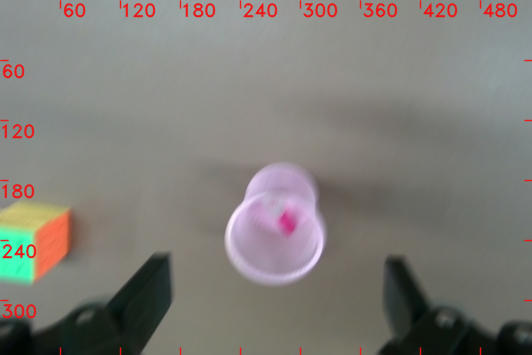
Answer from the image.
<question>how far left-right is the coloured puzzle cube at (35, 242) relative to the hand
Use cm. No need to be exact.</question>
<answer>Left: 27 centimeters.</answer>
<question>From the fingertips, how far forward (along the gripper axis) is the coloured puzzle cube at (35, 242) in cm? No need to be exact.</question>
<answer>About 21 centimeters.</answer>
